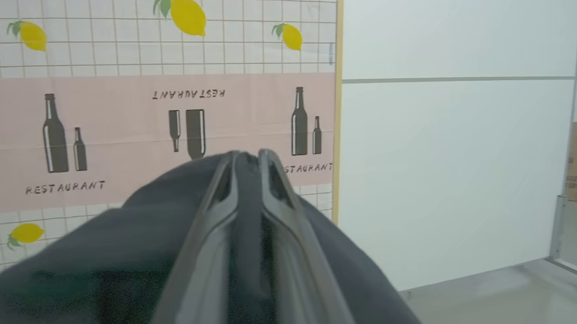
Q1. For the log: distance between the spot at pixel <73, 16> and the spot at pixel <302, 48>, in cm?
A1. 47.0 centimetres

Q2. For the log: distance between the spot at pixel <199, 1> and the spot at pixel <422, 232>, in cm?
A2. 103.2 centimetres

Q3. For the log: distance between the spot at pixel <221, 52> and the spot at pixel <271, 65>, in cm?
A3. 11.6 centimetres

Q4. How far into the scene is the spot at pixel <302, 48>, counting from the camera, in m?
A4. 0.710 metres

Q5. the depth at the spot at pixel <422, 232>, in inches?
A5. 47.4 inches

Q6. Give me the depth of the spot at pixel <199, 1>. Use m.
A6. 0.616 metres

